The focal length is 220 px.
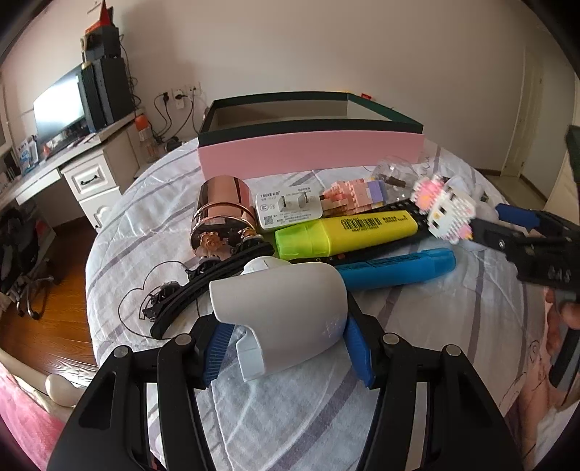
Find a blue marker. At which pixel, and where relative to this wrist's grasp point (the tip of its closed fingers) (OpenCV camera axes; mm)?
[395, 270], offset (64, -16, -15)

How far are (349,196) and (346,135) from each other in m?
0.11

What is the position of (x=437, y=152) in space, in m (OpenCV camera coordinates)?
(0.260, -0.145, 0.293)

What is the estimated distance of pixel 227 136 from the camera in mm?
196

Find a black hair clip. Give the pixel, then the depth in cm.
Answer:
(203,286), 12.5 cm

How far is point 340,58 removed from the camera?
3.211ft

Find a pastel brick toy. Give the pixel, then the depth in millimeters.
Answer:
(355, 194), 141 millimeters

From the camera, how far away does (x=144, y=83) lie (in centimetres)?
85.5

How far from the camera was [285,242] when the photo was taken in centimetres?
12.8

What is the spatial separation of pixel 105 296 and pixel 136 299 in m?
0.03

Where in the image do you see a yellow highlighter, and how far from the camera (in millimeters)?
[344, 234], 131 millimeters

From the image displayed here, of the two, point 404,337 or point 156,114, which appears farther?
point 156,114

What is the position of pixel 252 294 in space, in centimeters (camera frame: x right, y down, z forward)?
(-1.2, 2.1, 8.1)

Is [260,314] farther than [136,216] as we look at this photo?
No

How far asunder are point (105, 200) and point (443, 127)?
2.39 m

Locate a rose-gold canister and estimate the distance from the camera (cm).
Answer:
[223,214], 12.8 cm

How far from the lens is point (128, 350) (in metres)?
0.06

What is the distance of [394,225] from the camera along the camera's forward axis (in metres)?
0.14

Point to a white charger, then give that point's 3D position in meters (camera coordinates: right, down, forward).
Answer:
(288, 210), at (0.003, -0.016, 0.129)

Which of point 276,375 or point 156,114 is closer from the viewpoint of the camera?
point 276,375

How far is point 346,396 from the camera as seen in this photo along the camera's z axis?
8.3 cm

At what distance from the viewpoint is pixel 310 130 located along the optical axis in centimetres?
20.9

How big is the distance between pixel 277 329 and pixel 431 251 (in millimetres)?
112
